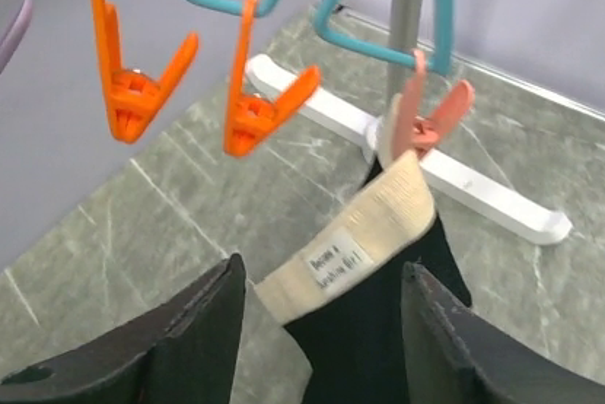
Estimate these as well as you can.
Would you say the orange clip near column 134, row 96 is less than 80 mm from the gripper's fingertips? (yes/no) no
